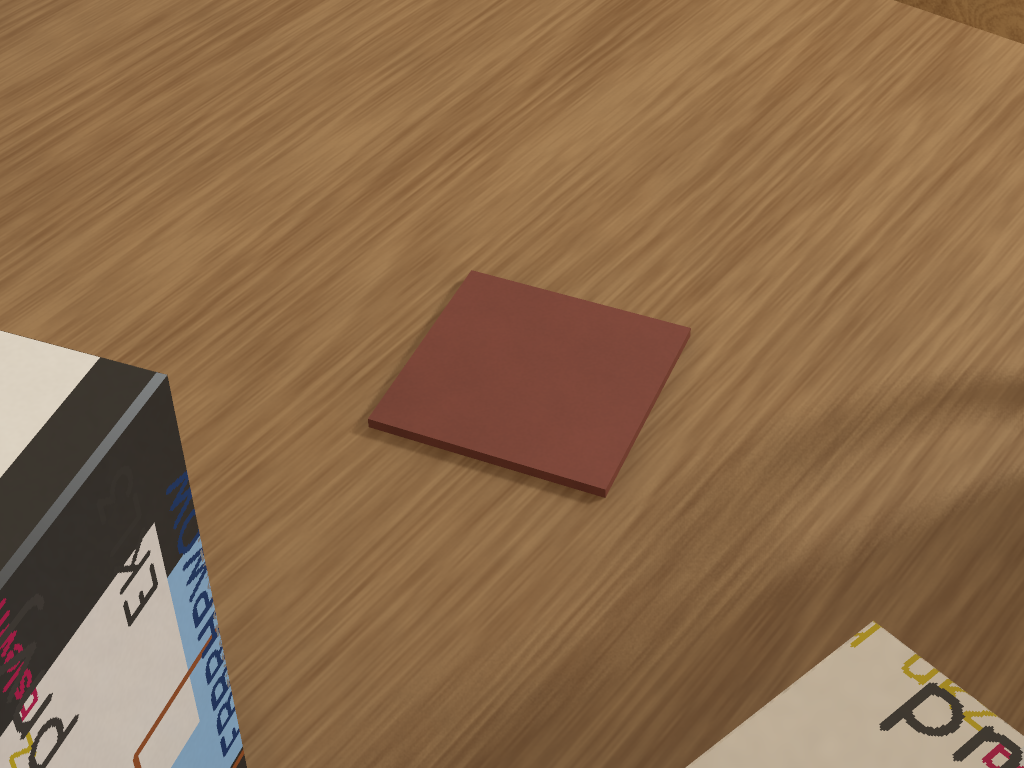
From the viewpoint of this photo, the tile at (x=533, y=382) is 38.3 cm away.
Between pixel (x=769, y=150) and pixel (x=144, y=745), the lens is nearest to pixel (x=144, y=745).
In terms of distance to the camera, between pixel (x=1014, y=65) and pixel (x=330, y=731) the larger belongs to pixel (x=1014, y=65).
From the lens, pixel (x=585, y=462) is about 36.4 cm away.
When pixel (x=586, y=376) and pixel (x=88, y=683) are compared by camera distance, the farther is pixel (x=586, y=376).
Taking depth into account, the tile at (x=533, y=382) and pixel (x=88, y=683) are 20.3 cm apart.
